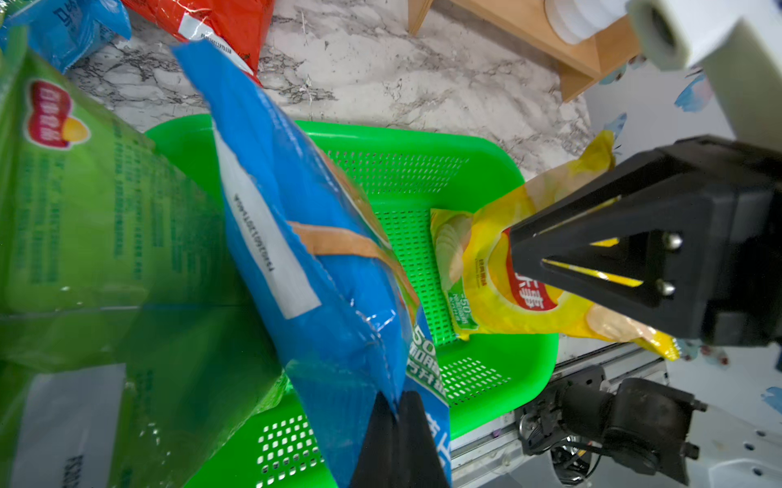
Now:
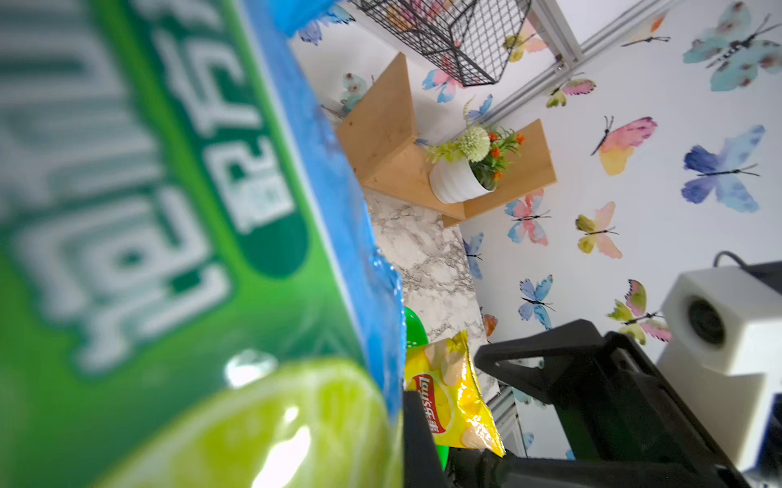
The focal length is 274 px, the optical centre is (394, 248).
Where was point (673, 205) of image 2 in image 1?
out of view
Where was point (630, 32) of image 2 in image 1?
out of view
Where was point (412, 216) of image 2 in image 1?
[515, 77]
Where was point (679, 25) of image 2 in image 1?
out of view
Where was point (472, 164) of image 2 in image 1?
out of view
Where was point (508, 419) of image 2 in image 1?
[650, 373]
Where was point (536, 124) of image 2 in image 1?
out of view
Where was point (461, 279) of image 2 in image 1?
hidden
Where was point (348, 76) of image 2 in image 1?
out of view
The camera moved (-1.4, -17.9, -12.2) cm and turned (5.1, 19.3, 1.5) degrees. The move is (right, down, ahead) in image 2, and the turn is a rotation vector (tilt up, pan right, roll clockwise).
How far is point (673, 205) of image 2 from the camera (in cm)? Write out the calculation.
In image 1: out of view, so can't triangulate
Estimated depth ≈ 56.2 cm
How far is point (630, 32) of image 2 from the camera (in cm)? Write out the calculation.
In image 1: out of view, so can't triangulate
Estimated depth ≈ 60.3 cm
